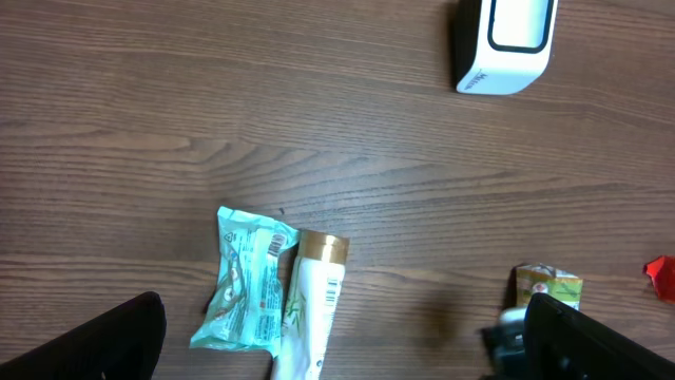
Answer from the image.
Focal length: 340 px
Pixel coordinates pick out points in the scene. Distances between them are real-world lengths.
Operator: I want to know how far the spot at (297, 111) is from the spot at (653, 24). Round it. Tell me briefly.
Robot: Somewhere around 53 centimetres.
Operator: I want to know how far the spot at (450, 286) is from the spot at (264, 24). Round it. Tell me briefly.
Robot: Somewhere around 35 centimetres.
Operator: I want to know how far the spot at (237, 205) is from the spot at (57, 112). Round it. Tell me briefly.
Robot: Somewhere around 19 centimetres.
Operator: Compute the depth of the spot at (237, 205) in camera coordinates. Round it. Tell me briefly.
Robot: Roughly 35 centimetres.
Operator: Guess how far the spot at (297, 111) is from the lens. Round it. Tell me briefly.
Robot: The depth is 37 centimetres.
Operator: Is the spot at (653, 24) nearer the camera than the spot at (450, 286), or is it the reverse? Tell me briefly.
Robot: The spot at (450, 286) is in front.
Operator: distance from camera to the spot at (425, 194)? Round it. Tell me briefly.
Robot: That's 39 centimetres.
